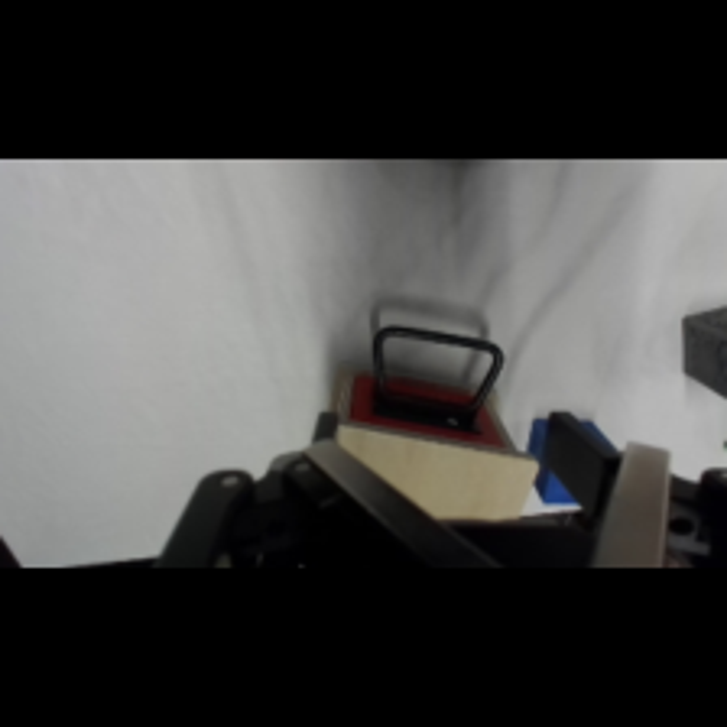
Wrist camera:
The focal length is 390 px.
The surface at (478, 472) vs the surface at (50, 277), which is nearer the lens? -> the surface at (478, 472)
Compute the depth of the thin black loop handle at (433, 378) in camera coordinates. A rough figure will do. Say it as you would aloud. -> three hundred seventy-three millimetres
Less than 200 millimetres between the lens and the surface at (245, 520)? Reply YES or NO. -> YES
Please report the distance between the lens and the surface at (378, 261). A rough figure will do. Say it as you would aloud. -> three hundred thirty-four millimetres
Is the surface at (410, 300) nearer to the point the photo was taken from than the surface at (433, 443)? Reply YES or NO. -> NO
So how far away from us is the surface at (407, 206) in this picture? A rough figure will do. Say it as you would aloud. -> three hundred seventeen millimetres
